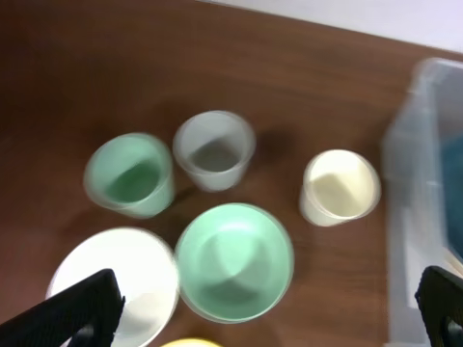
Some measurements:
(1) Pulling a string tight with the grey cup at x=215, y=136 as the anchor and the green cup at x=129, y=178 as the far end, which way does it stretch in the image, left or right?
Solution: left
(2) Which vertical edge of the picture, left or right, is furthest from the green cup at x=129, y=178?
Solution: right
